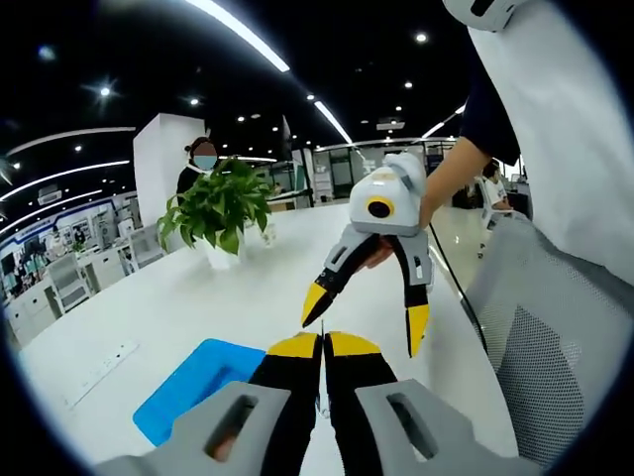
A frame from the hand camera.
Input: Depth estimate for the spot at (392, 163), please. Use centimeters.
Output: 20.5 cm.
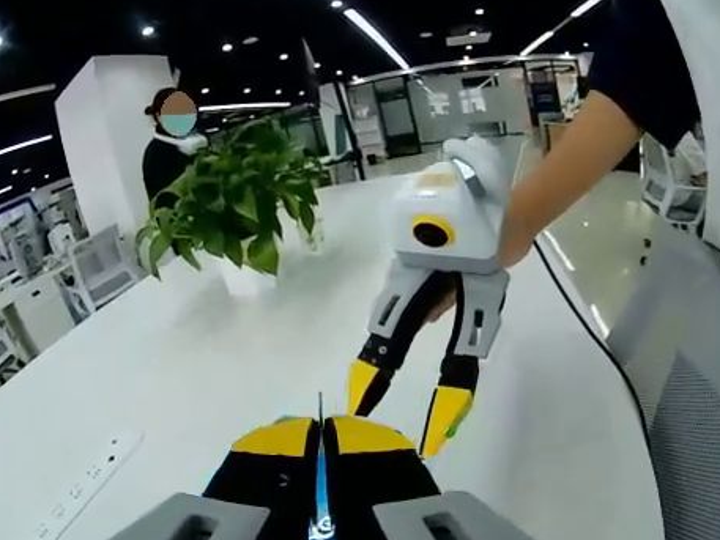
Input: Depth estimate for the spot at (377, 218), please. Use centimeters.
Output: 102.0 cm.
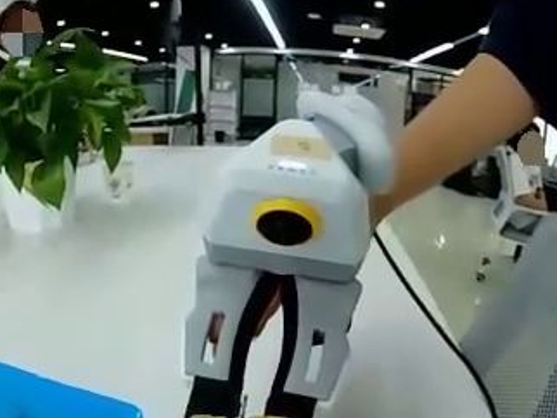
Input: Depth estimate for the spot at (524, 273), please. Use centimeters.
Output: 28.3 cm.
